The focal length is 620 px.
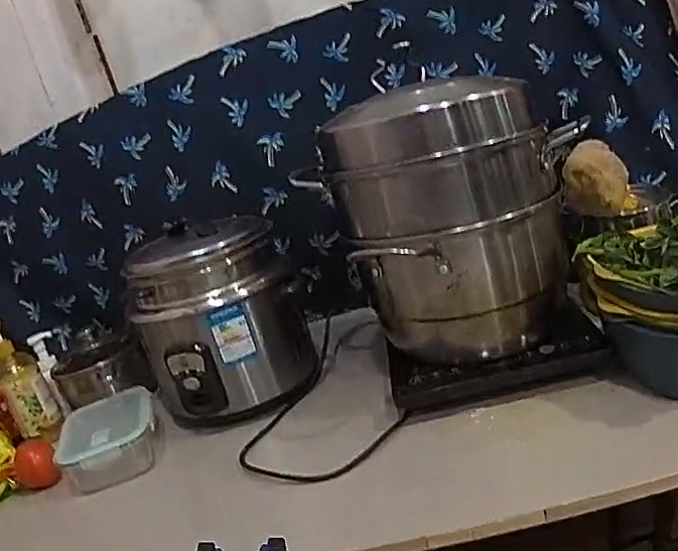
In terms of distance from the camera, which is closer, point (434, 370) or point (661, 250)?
point (661, 250)

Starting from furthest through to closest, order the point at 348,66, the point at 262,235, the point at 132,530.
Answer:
the point at 348,66 → the point at 262,235 → the point at 132,530

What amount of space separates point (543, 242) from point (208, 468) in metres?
0.509

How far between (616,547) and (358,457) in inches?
14.25

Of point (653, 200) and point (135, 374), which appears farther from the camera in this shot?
point (135, 374)

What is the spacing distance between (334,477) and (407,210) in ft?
1.020

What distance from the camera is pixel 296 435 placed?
791mm

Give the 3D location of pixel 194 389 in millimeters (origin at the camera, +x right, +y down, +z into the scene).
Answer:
(-197, 154, 831)

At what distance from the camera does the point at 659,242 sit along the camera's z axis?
0.612 metres

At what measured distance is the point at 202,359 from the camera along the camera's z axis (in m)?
0.820

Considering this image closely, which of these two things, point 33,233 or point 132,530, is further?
point 33,233

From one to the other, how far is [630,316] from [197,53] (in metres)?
0.867

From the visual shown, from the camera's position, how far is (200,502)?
2.265ft

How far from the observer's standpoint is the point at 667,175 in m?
0.909

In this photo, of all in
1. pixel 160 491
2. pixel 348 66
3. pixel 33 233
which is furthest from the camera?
pixel 33 233

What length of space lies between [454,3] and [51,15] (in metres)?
0.751

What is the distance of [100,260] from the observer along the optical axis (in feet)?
3.681

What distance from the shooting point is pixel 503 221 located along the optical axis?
0.688m

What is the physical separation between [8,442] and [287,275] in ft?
1.743

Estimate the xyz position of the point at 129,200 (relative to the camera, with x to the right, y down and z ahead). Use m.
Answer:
(-0.366, -0.142, 1.071)

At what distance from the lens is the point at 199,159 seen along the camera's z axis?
3.428ft

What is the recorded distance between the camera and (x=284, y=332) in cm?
88.0

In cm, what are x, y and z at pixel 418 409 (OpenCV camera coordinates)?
(10.1, 16.3, 76.2)
